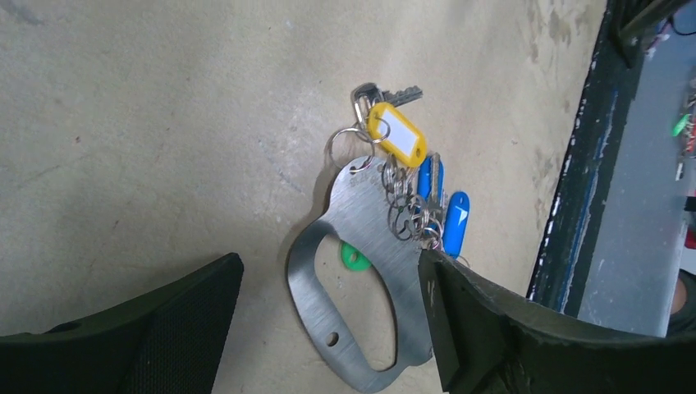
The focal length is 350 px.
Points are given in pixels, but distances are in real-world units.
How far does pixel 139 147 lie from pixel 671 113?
2.401 ft

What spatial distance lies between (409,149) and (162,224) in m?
0.13

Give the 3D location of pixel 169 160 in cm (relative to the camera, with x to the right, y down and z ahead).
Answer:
(-7.0, -1.5, 13.3)

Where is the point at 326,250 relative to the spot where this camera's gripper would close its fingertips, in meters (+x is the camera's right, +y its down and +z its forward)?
(-0.006, 0.002, 0.032)

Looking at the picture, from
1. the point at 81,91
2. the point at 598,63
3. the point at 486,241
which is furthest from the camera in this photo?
the point at 598,63

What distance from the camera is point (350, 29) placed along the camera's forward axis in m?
0.18

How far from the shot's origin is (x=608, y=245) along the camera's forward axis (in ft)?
1.40

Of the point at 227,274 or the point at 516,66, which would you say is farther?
the point at 516,66

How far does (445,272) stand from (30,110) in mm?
142

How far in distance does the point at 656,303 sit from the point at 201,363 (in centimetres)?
76.1

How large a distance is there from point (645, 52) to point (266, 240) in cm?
54.8

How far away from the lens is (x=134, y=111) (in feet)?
0.41

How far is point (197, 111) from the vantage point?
137 millimetres

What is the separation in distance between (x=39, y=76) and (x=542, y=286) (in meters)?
0.38

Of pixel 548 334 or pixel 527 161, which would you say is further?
pixel 527 161

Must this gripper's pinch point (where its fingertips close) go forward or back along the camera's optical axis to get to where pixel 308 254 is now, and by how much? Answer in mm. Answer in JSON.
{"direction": "forward", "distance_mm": 23}

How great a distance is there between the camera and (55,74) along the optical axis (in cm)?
11.1

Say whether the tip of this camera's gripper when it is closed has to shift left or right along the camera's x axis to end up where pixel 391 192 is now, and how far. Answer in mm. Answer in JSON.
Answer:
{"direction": "right", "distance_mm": 30}

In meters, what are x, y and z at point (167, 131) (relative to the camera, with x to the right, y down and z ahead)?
(-0.070, -0.026, 0.132)

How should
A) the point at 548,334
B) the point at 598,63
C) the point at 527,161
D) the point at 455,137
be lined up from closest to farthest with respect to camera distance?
1. the point at 548,334
2. the point at 455,137
3. the point at 527,161
4. the point at 598,63

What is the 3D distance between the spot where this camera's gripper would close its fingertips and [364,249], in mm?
44

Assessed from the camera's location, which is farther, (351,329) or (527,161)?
(527,161)

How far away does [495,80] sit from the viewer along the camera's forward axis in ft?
0.86

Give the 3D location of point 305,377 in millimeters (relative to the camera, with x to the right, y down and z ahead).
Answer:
(-24, 91, 180)

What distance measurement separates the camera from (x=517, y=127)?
0.29m

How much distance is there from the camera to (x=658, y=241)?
0.57m

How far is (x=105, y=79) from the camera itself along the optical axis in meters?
0.12
